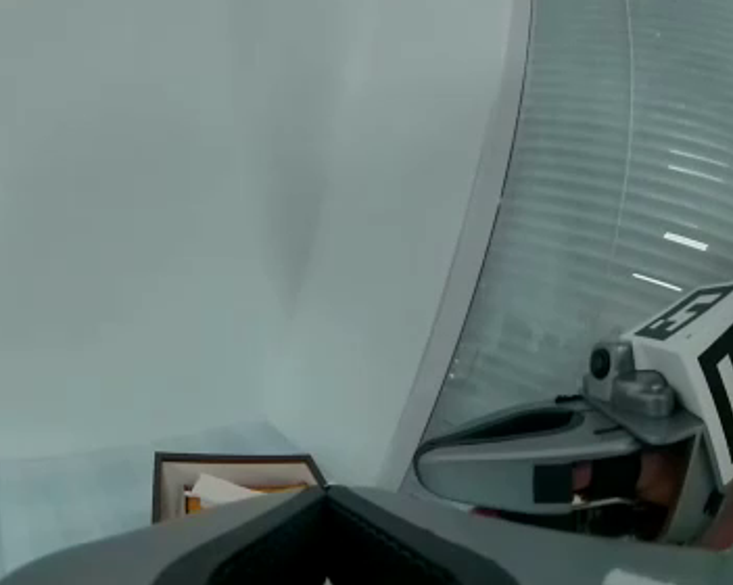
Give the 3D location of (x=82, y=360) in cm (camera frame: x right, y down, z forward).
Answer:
(-36.9, 7.7, 31.0)

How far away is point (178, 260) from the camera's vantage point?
0.402 m

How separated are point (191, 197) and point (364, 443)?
1.498 feet

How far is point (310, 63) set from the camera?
49.1cm

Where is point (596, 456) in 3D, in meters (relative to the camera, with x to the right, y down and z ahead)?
(0.098, 0.064, 0.106)

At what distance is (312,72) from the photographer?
0.500m

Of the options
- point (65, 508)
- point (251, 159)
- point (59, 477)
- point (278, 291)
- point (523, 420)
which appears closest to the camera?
point (523, 420)

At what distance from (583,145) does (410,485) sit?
1.781 ft

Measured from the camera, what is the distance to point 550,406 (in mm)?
172

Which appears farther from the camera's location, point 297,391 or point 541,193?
point 297,391

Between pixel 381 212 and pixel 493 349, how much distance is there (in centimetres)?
27.6

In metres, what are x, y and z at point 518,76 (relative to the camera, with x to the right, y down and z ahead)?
(0.237, -0.338, 0.432)

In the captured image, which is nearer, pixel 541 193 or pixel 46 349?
pixel 46 349

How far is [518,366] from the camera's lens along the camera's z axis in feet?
1.264

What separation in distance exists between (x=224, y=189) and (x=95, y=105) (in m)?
0.206

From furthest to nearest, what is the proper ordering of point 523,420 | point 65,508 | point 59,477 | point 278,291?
point 278,291
point 59,477
point 65,508
point 523,420

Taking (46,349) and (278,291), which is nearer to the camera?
(46,349)

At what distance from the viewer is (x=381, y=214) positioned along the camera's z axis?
517 mm

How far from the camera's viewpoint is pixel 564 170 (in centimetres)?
39.0

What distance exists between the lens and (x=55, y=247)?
0.269m

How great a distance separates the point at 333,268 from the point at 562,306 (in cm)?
36.1

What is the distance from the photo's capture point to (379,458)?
0.452m

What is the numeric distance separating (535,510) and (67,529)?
1.442 feet
